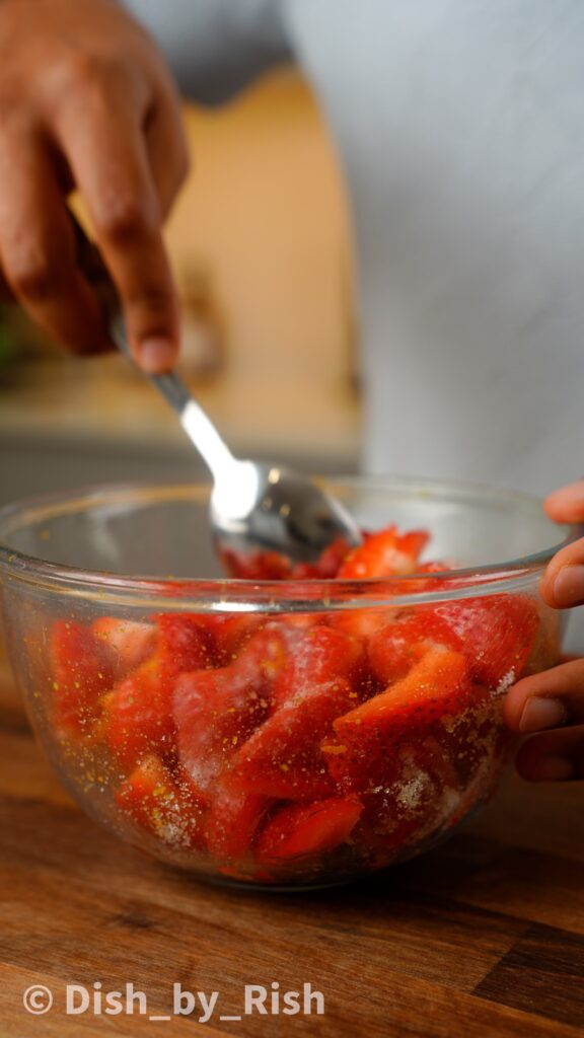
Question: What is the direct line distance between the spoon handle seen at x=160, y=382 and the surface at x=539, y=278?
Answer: 18cm

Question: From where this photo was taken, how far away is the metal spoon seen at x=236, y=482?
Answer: 57cm

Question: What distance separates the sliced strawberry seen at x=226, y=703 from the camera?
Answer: 44cm

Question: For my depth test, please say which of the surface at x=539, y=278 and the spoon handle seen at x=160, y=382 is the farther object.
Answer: The surface at x=539, y=278

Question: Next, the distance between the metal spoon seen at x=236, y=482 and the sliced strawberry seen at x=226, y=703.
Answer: 15cm

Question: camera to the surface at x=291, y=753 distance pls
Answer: 44cm

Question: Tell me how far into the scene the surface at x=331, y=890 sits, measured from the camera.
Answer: 48cm

